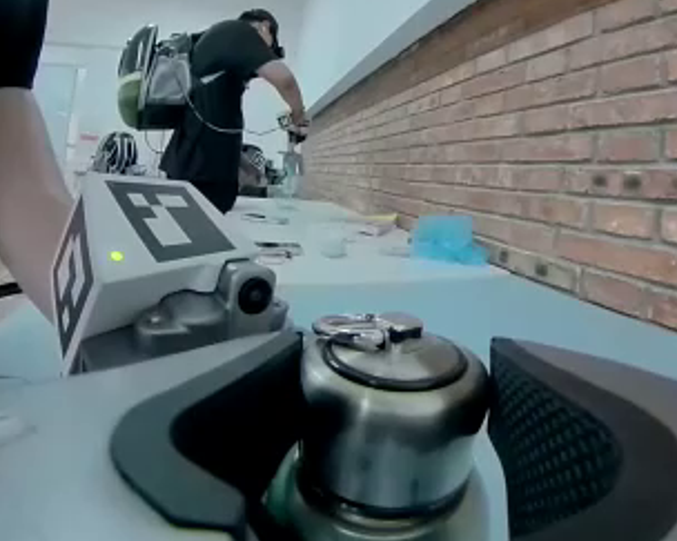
The scene depth at the point at (386, 499) is 8.7 cm.
In camera coordinates, the lid at (390, 406) has a depth of 8.0 cm.
The real-world distance between the point at (477, 328) and the lid at (390, 406) is approximately 37.1 cm.
In this photo, of the point at (477, 328) and the point at (406, 250), the more distant one is the point at (406, 250).
Measured from the camera, the farther of the point at (422, 457) and the point at (254, 286) is the point at (254, 286).
The camera is separated from the point at (330, 190) by 217.0 cm.
Measured in 3D, the distance from the point at (328, 114) to the point at (386, 499) is 250.6 cm.
